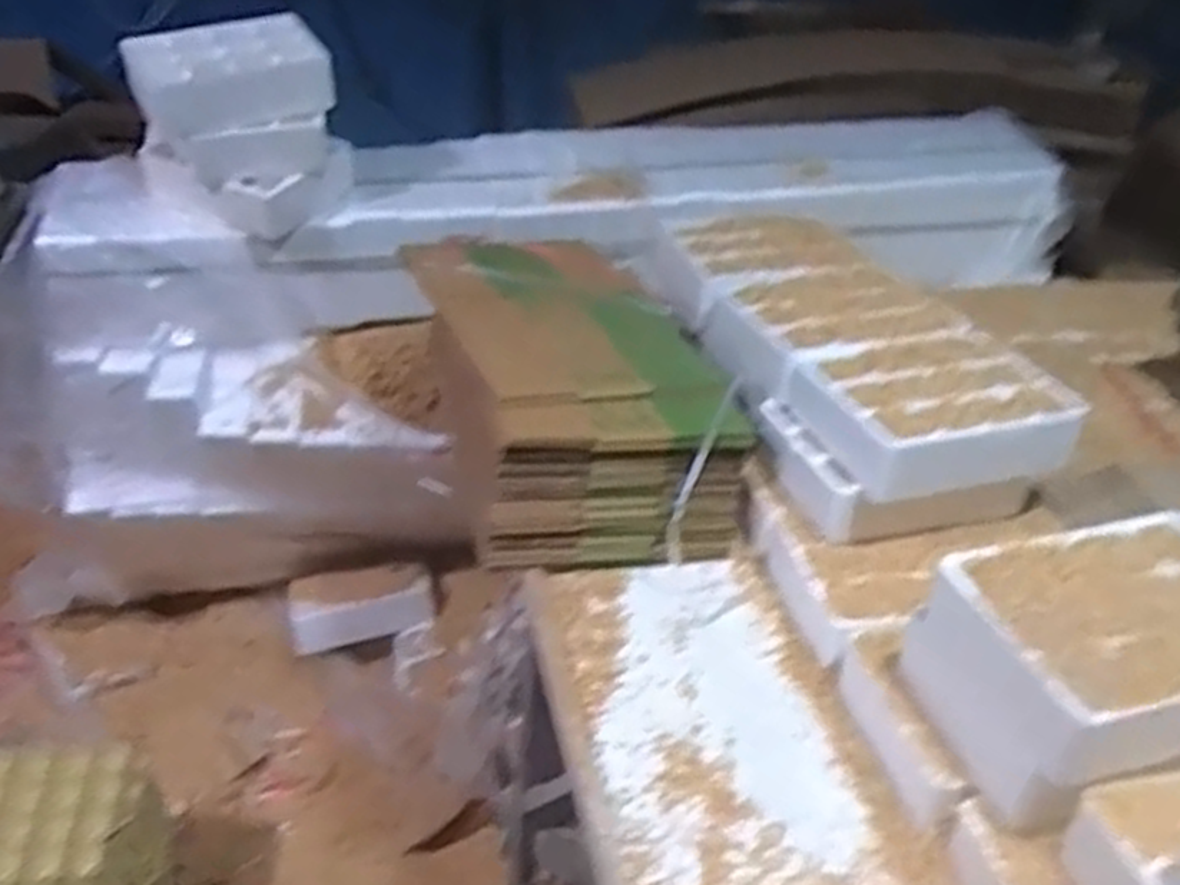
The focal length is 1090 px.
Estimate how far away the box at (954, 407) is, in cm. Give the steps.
Edge pixels: (818, 441), (1081, 396)
Actual span ≈ 28.1 cm
Span in the image = √((1081 − 818)² + (441 − 396)²) = 267 px
Depth = focal length × actual span / span in the image = 1090 × 28.1 / 267 = 114.7 cm
